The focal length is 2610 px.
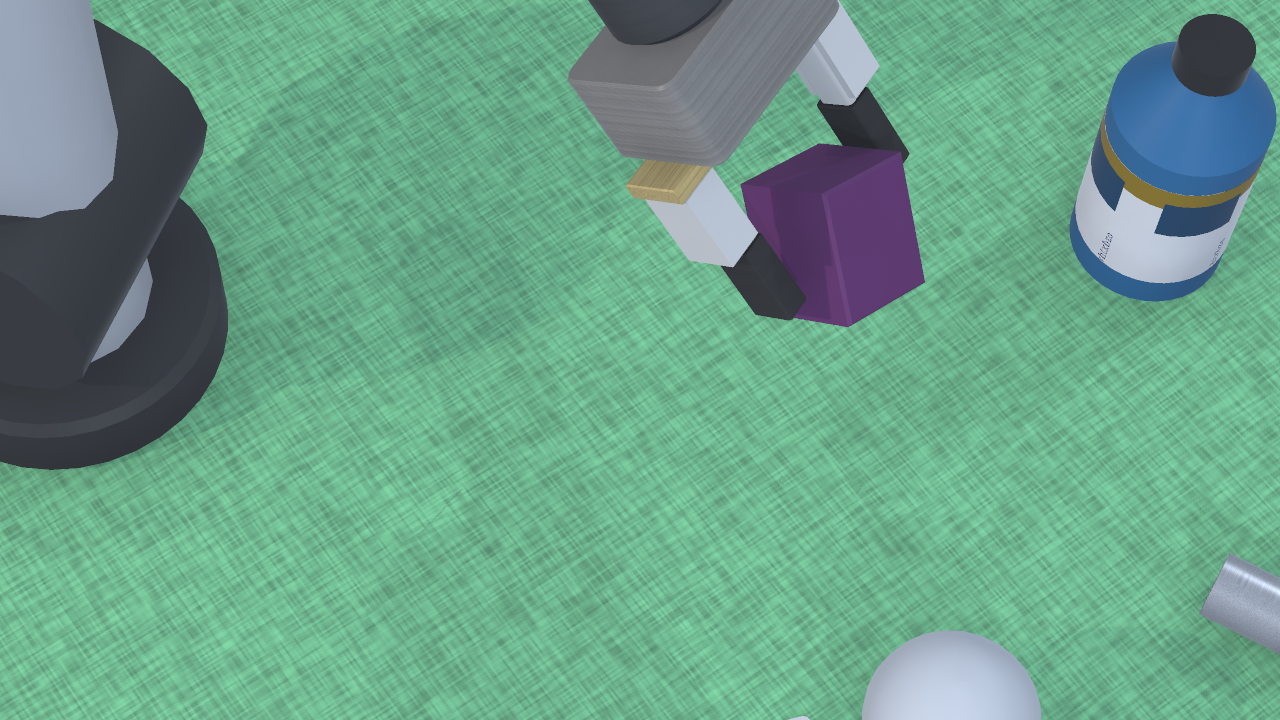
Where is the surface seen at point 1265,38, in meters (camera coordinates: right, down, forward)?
(0.282, -0.145, 1.177)

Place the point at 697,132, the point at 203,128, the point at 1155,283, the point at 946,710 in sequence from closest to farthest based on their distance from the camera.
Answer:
the point at 697,132, the point at 946,710, the point at 203,128, the point at 1155,283

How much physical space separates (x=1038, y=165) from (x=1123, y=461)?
0.147 m

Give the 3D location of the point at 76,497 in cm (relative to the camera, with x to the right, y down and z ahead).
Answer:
(-22.6, 5.5, 104.4)

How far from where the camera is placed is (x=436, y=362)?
108.0 centimetres

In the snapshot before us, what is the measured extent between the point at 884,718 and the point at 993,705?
0.132 ft

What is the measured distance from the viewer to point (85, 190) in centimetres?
94.5

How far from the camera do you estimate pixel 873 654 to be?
102.2 centimetres

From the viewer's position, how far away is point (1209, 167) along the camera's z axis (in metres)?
1.022

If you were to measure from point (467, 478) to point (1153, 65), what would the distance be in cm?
31.9

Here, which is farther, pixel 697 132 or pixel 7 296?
pixel 7 296

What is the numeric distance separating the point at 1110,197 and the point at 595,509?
24.5 centimetres

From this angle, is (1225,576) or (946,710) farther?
(1225,576)

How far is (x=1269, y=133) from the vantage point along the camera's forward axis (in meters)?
1.032

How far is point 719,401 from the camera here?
1.076 meters

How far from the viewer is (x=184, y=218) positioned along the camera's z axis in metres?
1.070

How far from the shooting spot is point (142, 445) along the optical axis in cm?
105.1

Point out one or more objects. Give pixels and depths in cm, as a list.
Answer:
- block [839, 229]: 79.7 cm
